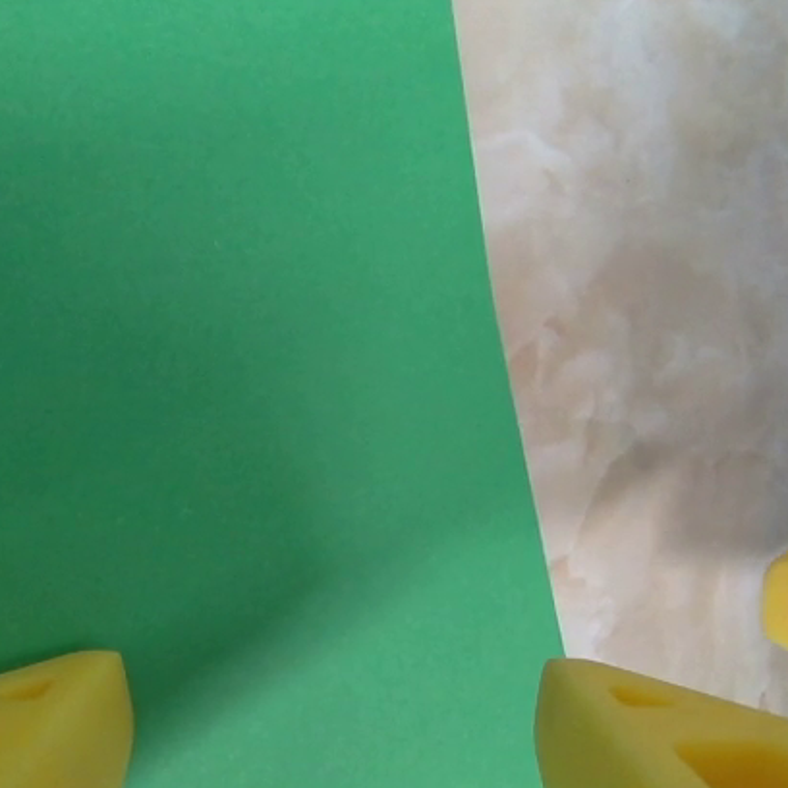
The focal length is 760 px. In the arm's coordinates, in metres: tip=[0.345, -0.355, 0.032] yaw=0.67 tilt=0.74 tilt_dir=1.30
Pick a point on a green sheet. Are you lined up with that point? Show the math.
Green sheet: pixel (120, 223)
Going straight down, the gripper lands at: (264, 653)
Offset right in the picture ≈ -0.020 m
Offset up in the picture ≈ 0.057 m
Picture right, in the arm's axes = (cos(yaw), sin(yaw)) = (cos(0.67), sin(0.67)) = (0.784, 0.621)
Picture up, in the arm's axes = (-sin(yaw), cos(yaw)) = (-0.621, 0.784)
Move = offset right * picture right + offset up * picture up = -0.020 * (0.784, 0.621) + 0.057 * (-0.621, 0.784) = (-0.051, 0.032) m
Goal = tip + move = (0.345, -0.355) + (-0.051, 0.032) = (0.294, -0.323) m
Length of the move = sqrt((-0.051)^2 + 0.032^2) = 0.060 m
Lined up (within 0.02 m)? 0.060 >= 0.02, so no
